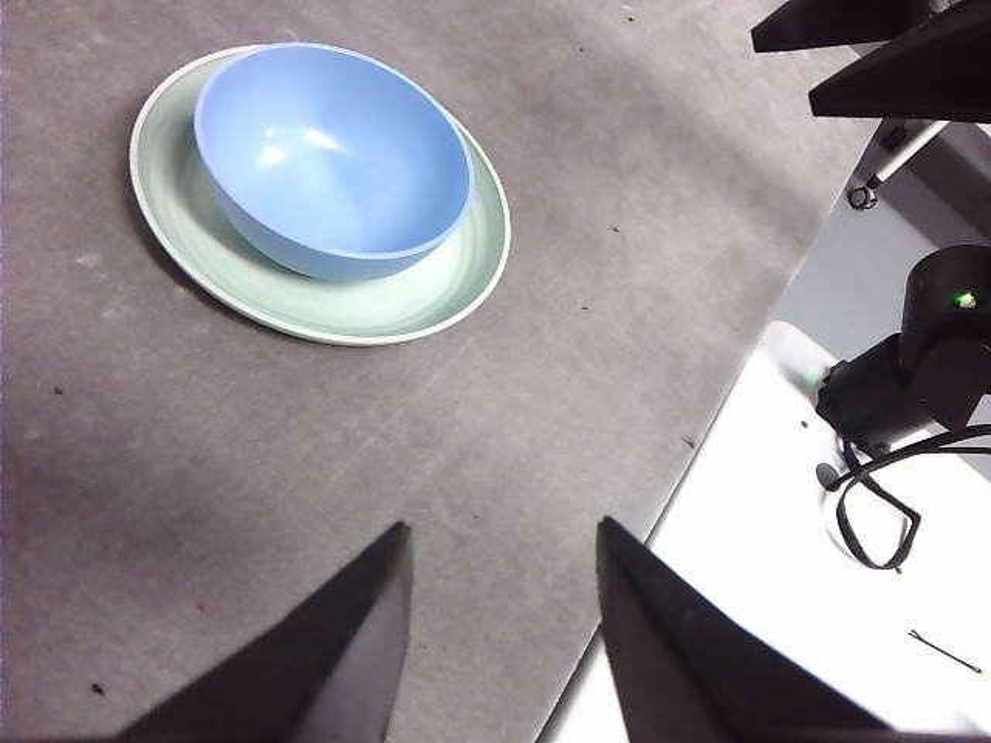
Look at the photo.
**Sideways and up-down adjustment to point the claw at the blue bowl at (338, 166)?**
Left by 0.099 metres / up by 0.040 metres.

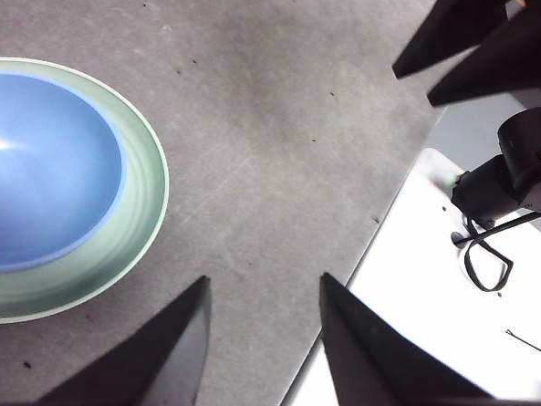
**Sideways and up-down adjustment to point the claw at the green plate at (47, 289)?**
Left by 0.142 metres / down by 0.084 metres.

